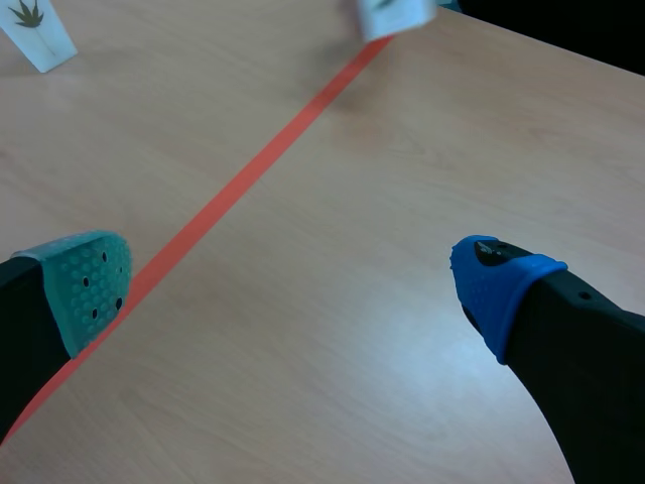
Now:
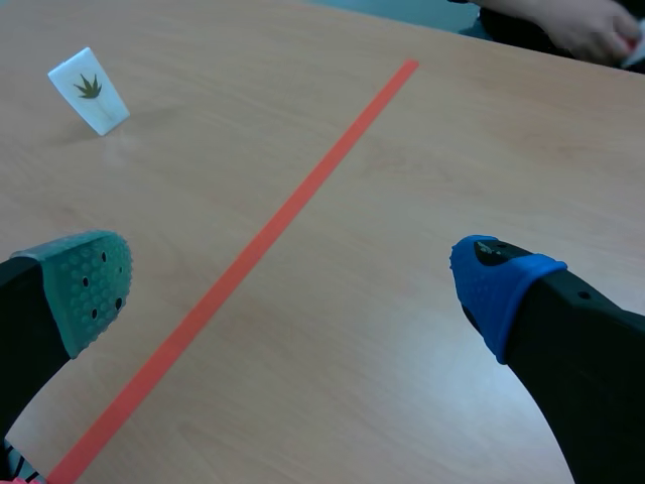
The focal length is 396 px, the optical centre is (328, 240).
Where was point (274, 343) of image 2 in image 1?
[230, 309]
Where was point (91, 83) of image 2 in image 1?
[30, 9]
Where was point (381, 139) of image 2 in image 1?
[354, 106]
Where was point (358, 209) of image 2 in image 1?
[326, 175]
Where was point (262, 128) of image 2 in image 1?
[228, 83]
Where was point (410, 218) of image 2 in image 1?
[380, 189]
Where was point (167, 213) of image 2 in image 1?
[117, 164]
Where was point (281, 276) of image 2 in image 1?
[241, 240]
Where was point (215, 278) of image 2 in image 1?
[168, 238]
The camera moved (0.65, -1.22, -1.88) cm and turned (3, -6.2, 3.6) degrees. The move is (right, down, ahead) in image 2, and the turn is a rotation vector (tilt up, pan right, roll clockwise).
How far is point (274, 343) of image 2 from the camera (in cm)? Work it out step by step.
Same point in image 1: (230, 309)
Lens distortion: small
With the camera's turn undone = (230, 309) rotated by (-3, 6.2, -3.6) degrees = (279, 334)
Shift in y = 334 - 343 = -9 px, too small to triangulate
Depth ≈ 33.7 cm
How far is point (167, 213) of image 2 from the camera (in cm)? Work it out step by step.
Same point in image 1: (117, 164)
Lens distortion: small
With the camera's turn undone = (117, 164) rotated by (-3, 6.2, -3.6) degrees = (167, 200)
Shift in y = 200 - 213 = -13 px
Pixels from centre = 200 - 240 = -40 px
Depth = (focal length * move down - pixels from centre * move ahead) / shift = (396 * (-1.22) - (-40) * (-1.88)) / (-13) = (-483.12 - 75.2) / (-13) = -558.32 / (-13) = 42.9 cm
